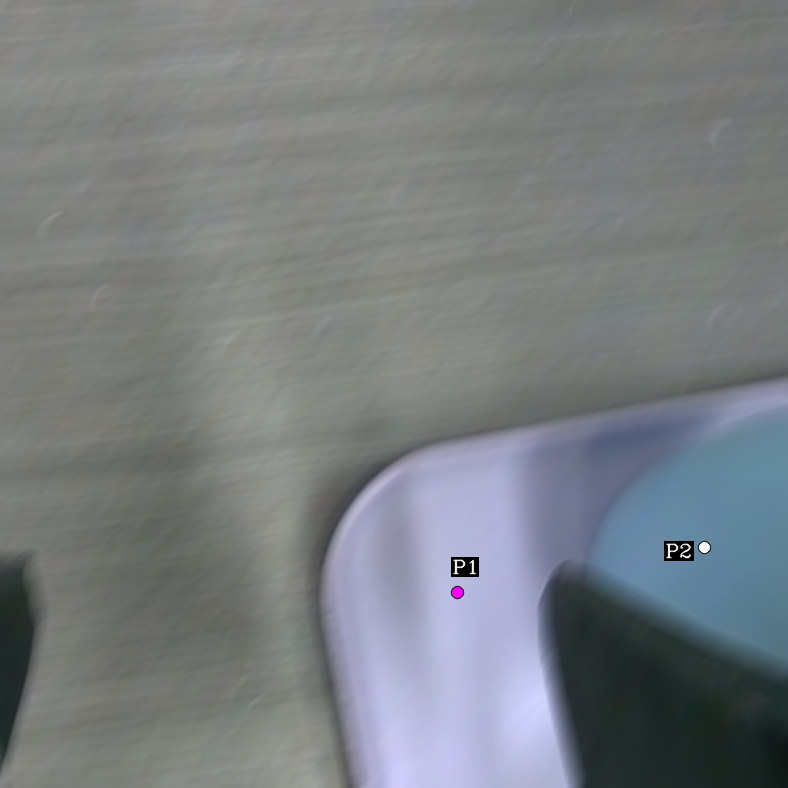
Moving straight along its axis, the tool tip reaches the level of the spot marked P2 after 2 centimetres.
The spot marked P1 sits 9 centimetres from the gripper's fingertips.
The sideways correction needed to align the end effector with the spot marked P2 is 8 centimetres to the right.
